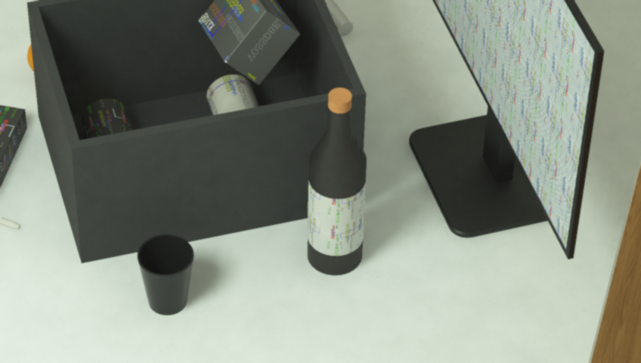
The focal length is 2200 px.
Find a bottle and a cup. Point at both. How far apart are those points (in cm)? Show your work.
Bottle: at (336, 193), depth ≈ 288.9 cm
Cup: at (166, 272), depth ≈ 296.5 cm
Difference in the image plane ≈ 25.2 cm
Depth difference = 296.5 - 288.9 = 7.6 cm
Total distance = sqrt(difference in the image plane^2 + depth difference^2) = sqrt(25.2^2 + 7.6^2) = 26.3 cm
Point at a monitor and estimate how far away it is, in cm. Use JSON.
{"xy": [523, 119], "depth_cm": 291.2}
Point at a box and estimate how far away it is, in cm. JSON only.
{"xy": [249, 34], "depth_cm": 299.0}
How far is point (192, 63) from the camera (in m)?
3.206
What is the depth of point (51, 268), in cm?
300.3
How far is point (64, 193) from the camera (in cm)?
305.1
